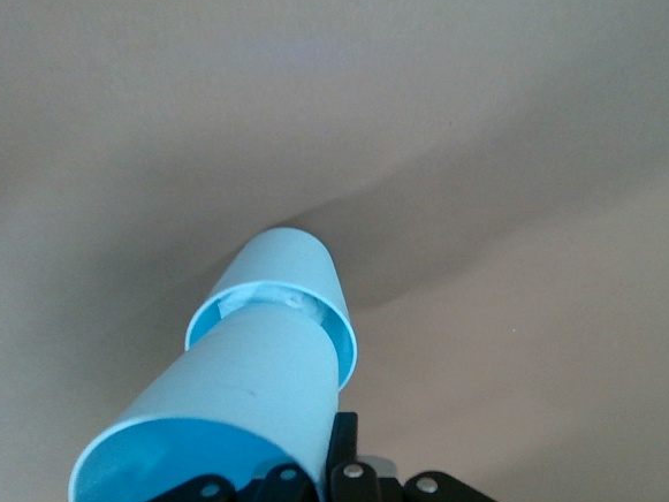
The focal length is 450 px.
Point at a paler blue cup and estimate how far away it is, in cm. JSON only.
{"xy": [248, 402], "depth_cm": 11.5}
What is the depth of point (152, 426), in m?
0.15
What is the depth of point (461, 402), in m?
0.33
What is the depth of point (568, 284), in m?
0.29
